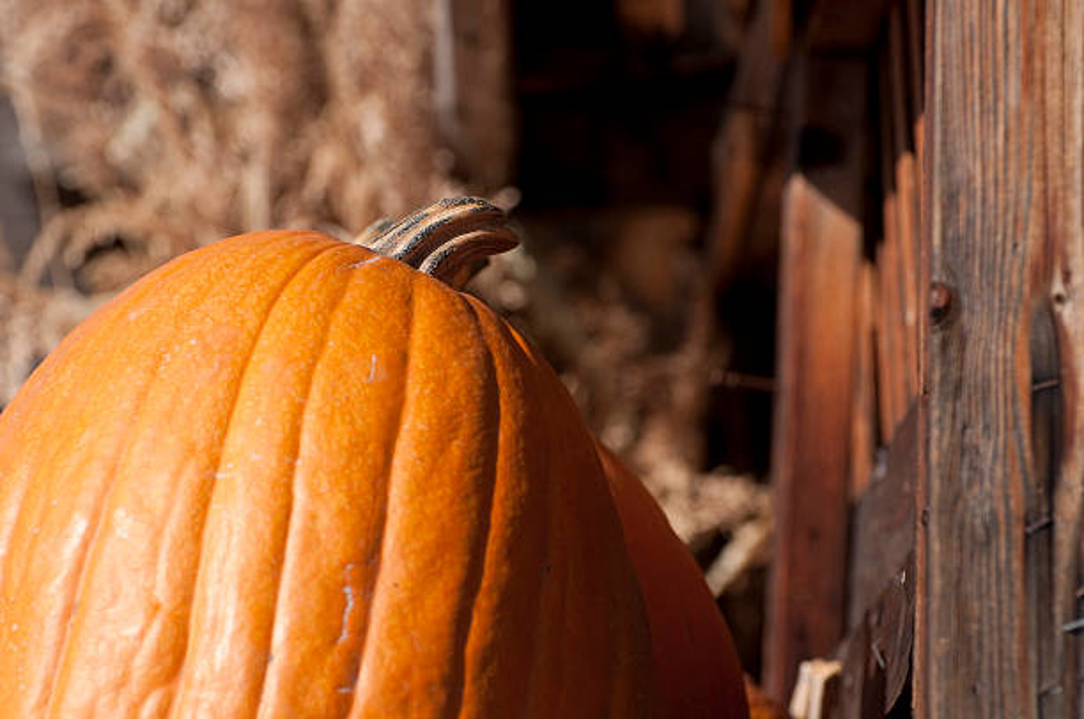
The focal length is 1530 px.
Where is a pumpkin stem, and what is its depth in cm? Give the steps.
Pixel: (445, 238)
Endpoints: (356, 243), (514, 232)
Size in pixels = sqrt((514 - 356)^2 + (243 - 232)^2) = 158 px
Real size ≈ 8.0 cm
Distance = focal length * real size / size in pixels = 1530 * 8.0 / 158 = 77.5 cm
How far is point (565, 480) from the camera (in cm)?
69.2
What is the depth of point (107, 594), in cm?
63.5
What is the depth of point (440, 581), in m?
0.647
